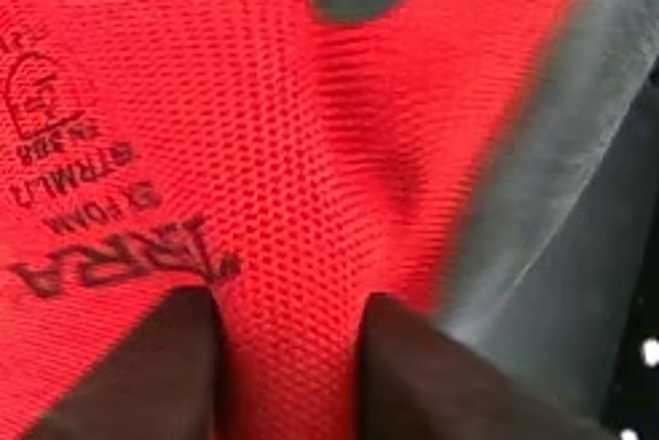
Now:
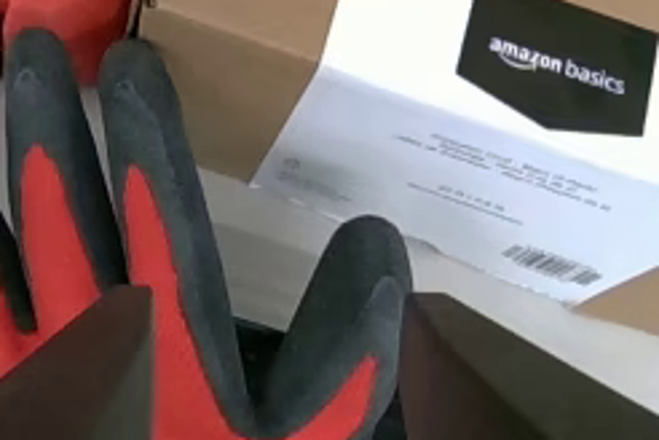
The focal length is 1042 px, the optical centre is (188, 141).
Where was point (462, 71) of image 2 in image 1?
out of view
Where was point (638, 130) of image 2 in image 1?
out of view
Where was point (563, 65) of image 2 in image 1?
out of view
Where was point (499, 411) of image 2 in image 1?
on the gripper
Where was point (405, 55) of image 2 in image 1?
out of view
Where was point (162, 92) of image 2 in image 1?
out of view
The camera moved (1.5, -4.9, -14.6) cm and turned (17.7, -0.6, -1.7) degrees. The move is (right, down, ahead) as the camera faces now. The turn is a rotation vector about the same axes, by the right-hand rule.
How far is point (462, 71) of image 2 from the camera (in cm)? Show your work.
In image 1: out of view, so can't triangulate
Estimated depth ~ 26.9 cm
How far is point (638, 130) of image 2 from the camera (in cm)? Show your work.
In image 1: out of view, so can't triangulate
Estimated depth ~ 26.8 cm
